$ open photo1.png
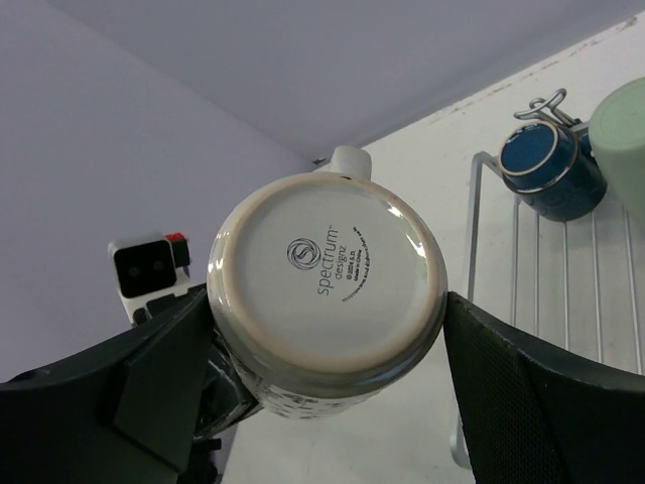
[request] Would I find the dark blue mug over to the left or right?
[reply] right
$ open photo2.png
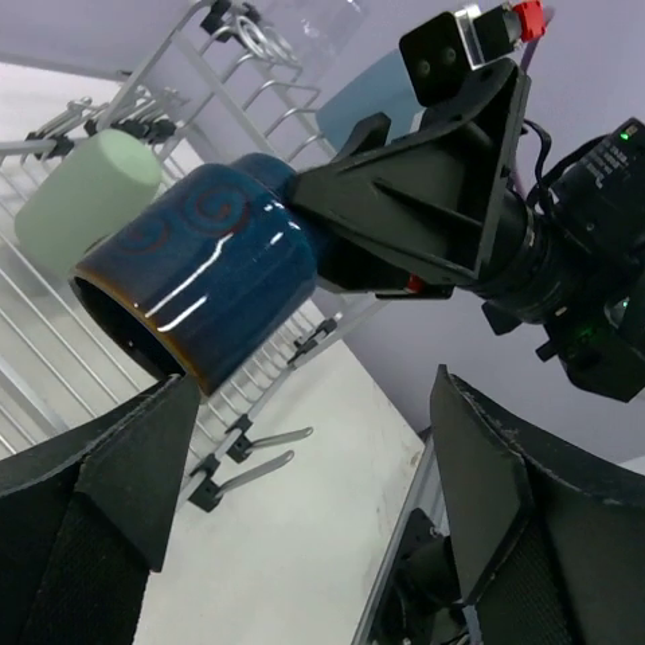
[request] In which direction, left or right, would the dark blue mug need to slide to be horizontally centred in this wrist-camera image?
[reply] right
